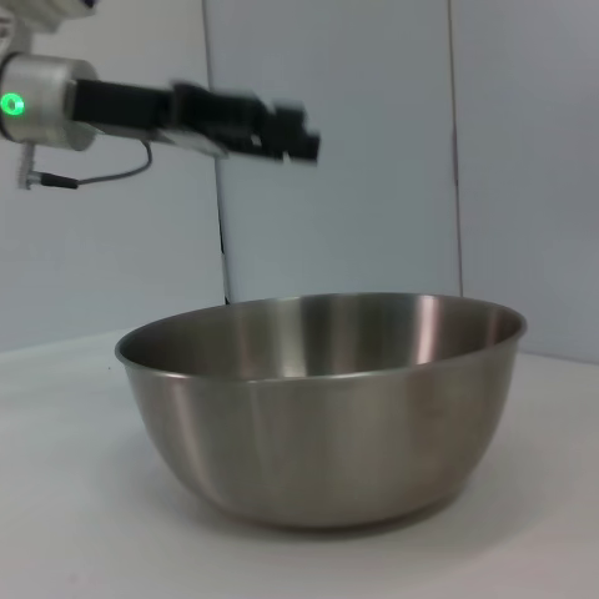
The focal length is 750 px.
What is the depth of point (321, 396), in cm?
32.5
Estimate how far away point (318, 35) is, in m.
0.80
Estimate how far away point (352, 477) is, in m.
0.34
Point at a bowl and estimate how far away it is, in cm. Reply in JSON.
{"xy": [320, 411], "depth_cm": 32.8}
